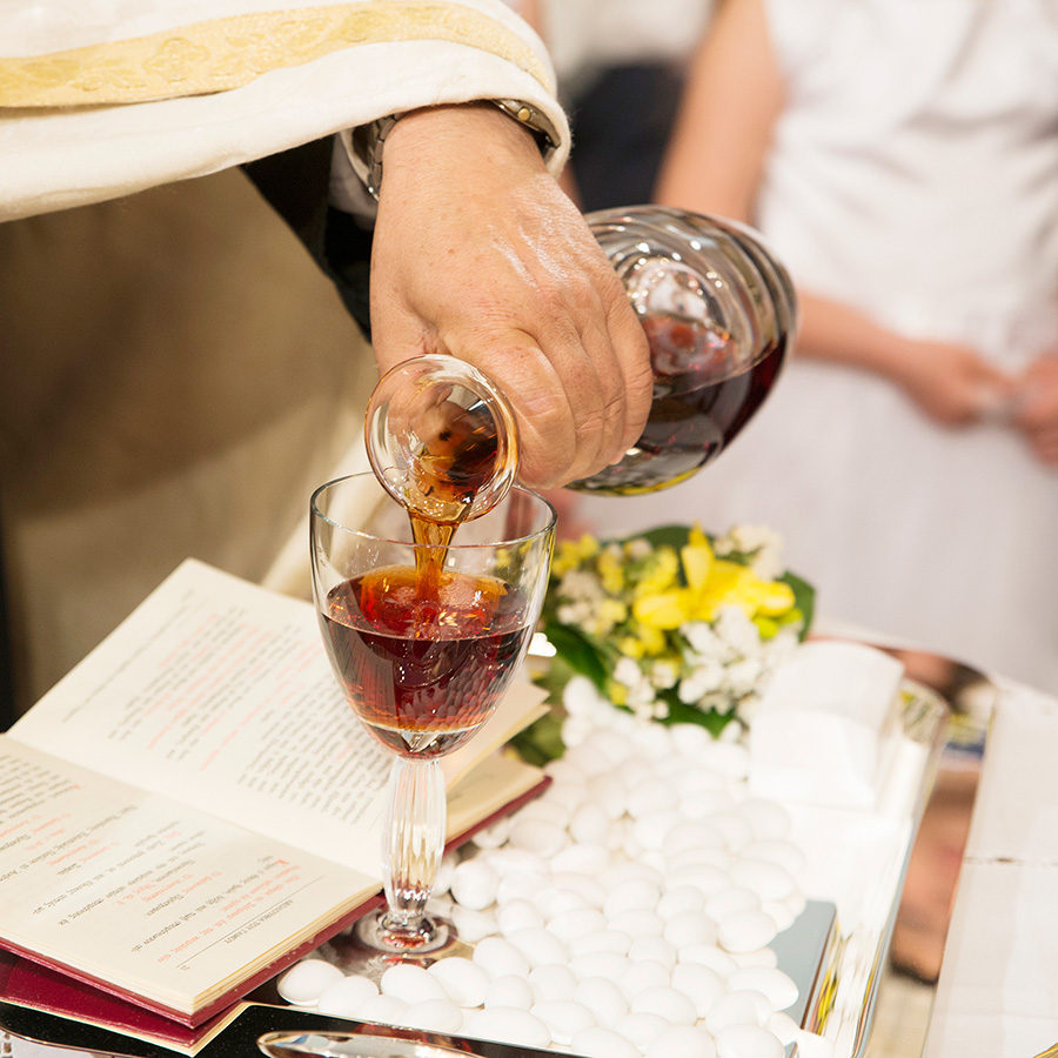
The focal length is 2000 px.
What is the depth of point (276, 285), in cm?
97.3
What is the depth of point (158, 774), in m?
0.73
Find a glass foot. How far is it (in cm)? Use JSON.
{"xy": [392, 945], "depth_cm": 68.9}
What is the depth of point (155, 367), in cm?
101.1
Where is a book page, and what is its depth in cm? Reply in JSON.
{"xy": [240, 716], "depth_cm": 75.8}
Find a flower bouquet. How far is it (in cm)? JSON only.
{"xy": [669, 624], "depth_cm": 86.2}
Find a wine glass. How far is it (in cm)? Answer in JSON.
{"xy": [423, 664], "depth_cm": 63.6}
